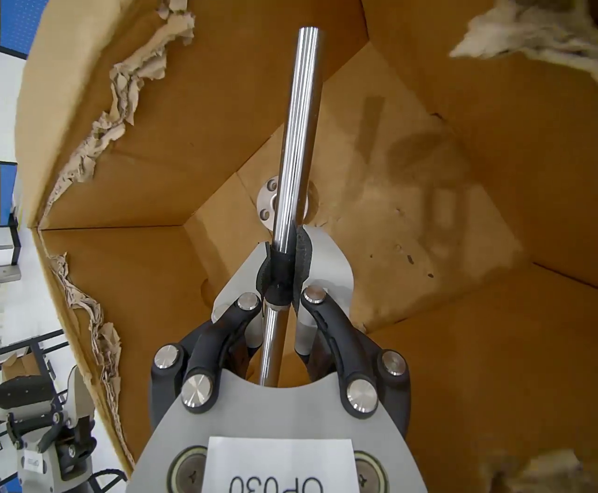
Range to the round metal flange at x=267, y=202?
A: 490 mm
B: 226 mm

B

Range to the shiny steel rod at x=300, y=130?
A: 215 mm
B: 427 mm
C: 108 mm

C

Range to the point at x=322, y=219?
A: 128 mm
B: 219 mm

B

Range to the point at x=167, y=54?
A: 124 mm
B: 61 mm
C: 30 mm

A

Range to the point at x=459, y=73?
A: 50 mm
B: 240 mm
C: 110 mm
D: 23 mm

C

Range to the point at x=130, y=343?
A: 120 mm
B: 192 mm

B

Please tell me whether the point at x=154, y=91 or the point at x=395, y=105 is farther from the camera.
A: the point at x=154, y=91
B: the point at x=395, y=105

B

